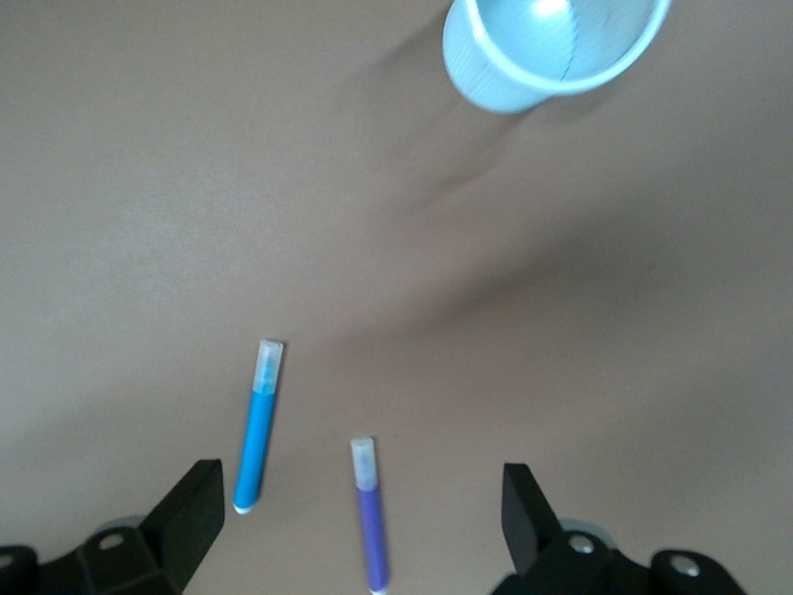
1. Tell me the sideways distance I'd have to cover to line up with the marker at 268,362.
It comes to 78 mm to the left.
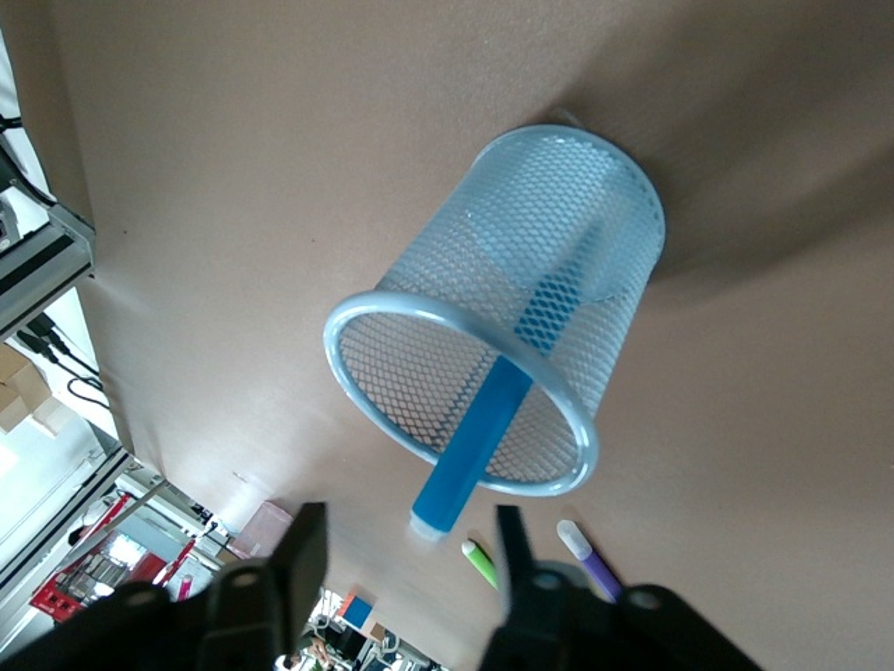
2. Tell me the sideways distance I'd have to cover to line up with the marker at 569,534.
It comes to 105 mm to the right.
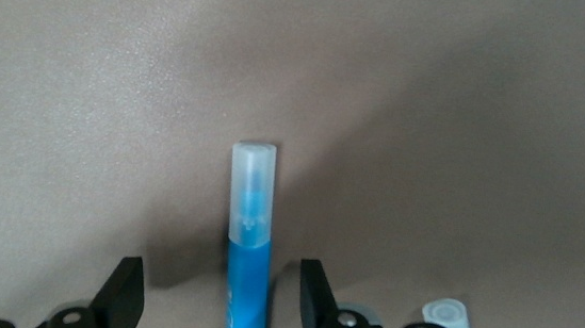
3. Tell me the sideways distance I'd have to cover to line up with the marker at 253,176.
It comes to 11 mm to the right.
